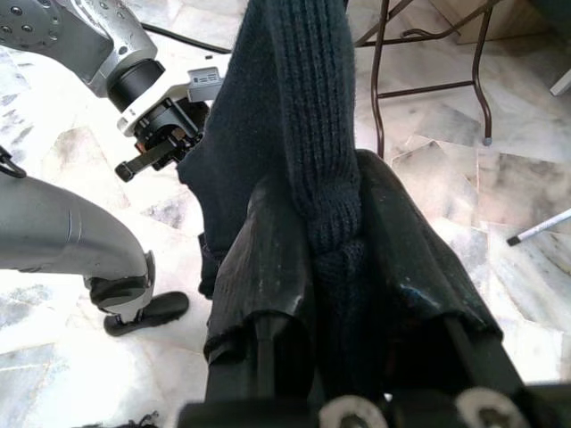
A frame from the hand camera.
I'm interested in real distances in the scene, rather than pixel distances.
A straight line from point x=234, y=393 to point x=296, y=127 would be 52 mm long.
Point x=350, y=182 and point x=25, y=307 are 977 mm apart.
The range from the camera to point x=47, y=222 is 324 mm.
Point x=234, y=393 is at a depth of 68 mm.
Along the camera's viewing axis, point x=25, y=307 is 803 mm out.
